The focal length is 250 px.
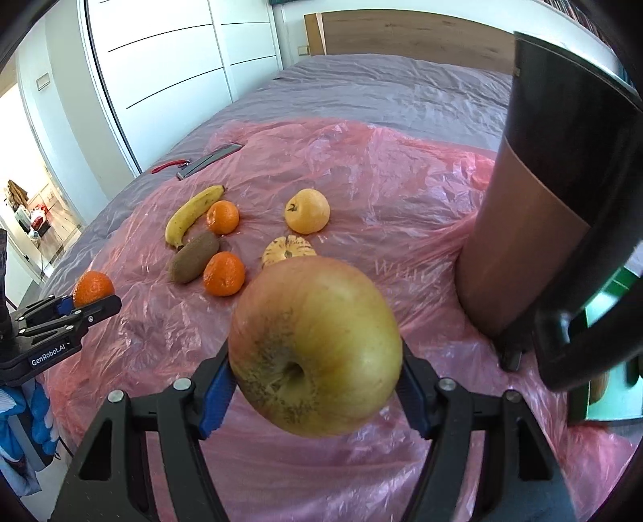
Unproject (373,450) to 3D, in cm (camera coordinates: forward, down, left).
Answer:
(13.0, 12.1, -4.1)

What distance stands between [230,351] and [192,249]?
0.720ft

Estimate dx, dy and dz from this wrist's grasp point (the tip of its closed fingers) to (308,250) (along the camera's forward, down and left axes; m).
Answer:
(0.099, -0.054, 0.006)

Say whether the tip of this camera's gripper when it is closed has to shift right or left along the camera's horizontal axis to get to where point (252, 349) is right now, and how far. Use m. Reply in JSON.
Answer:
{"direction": "left", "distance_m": 0.021}

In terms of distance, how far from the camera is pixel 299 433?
7.3 cm

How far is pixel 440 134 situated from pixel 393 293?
40.7 centimetres

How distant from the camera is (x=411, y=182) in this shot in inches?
11.31

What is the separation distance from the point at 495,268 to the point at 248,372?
0.179m

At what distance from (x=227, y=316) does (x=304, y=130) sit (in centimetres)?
36.7

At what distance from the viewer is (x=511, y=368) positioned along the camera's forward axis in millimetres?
147

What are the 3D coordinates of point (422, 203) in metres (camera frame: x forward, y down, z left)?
(0.264, -0.077, -0.128)

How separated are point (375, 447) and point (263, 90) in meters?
1.234

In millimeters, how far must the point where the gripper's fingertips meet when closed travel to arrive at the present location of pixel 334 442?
82

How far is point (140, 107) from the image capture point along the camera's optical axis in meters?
0.647

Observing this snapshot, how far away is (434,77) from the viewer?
78.8cm

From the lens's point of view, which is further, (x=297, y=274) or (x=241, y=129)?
(x=241, y=129)

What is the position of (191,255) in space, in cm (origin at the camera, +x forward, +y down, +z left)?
(26.3, -1.6, 14.2)

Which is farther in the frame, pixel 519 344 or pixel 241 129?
pixel 241 129

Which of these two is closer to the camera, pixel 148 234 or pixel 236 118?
pixel 148 234

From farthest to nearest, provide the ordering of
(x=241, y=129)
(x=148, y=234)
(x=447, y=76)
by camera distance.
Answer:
(x=447, y=76), (x=241, y=129), (x=148, y=234)

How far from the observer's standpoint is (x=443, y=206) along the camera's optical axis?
0.848 ft

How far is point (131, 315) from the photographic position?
0.233 metres

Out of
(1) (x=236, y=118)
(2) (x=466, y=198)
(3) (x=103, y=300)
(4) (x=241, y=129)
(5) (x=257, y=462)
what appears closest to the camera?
(5) (x=257, y=462)

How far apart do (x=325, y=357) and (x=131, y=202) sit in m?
0.562

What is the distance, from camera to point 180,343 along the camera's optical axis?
20.4 centimetres

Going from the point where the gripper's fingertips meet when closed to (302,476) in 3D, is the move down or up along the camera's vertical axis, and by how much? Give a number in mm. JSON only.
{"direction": "down", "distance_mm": 103}

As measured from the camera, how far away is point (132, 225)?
0.350m
